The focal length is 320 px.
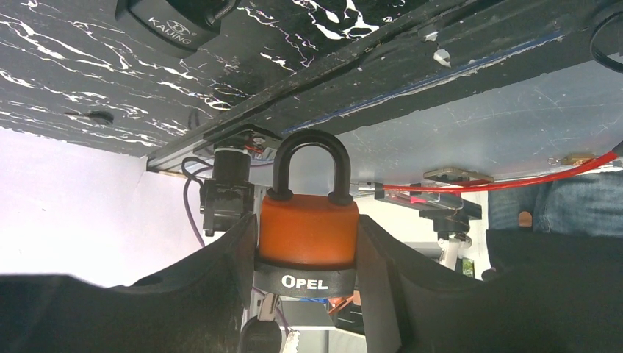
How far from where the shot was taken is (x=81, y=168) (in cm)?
66.3

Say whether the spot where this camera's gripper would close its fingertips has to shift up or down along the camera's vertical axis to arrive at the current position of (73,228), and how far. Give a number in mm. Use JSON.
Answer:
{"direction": "down", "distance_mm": 81}

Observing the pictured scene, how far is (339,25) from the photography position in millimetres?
253

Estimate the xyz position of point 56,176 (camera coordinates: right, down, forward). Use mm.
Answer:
(-512, -6, 630)

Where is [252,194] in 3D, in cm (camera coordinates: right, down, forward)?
(-9.8, 2.4, 52.4)

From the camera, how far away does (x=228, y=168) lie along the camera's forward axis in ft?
1.731

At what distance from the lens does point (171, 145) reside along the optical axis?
23.10 inches

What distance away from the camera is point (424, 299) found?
0.055 m

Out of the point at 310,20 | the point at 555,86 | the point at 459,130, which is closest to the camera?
the point at 310,20

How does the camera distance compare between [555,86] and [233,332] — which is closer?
[233,332]

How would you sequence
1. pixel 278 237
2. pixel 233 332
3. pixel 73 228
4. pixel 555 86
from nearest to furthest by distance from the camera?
pixel 233 332 < pixel 278 237 < pixel 555 86 < pixel 73 228

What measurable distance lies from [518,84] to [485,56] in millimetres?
68

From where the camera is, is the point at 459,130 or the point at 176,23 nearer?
the point at 176,23

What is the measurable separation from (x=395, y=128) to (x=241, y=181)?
0.261 m

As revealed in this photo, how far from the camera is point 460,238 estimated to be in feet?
3.347

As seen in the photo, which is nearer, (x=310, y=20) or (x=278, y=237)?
(x=278, y=237)

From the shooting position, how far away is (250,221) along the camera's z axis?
13.0 cm

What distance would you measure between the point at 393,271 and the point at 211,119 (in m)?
0.423

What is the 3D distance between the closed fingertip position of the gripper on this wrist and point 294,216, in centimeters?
1.8

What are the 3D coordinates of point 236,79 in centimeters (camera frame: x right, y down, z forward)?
(-8.2, -10.8, 34.2)

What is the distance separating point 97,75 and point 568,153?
682 mm

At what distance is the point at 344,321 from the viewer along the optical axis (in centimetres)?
306.8

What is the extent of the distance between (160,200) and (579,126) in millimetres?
808

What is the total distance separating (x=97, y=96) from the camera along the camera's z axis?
1.305ft

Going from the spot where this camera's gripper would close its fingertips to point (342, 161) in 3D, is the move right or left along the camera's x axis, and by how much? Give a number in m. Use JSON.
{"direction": "right", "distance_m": 0.021}

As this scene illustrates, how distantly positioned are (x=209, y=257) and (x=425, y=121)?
0.392 metres

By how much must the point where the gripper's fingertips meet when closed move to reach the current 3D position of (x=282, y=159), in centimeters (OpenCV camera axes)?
(-0.5, -2.6, -1.2)
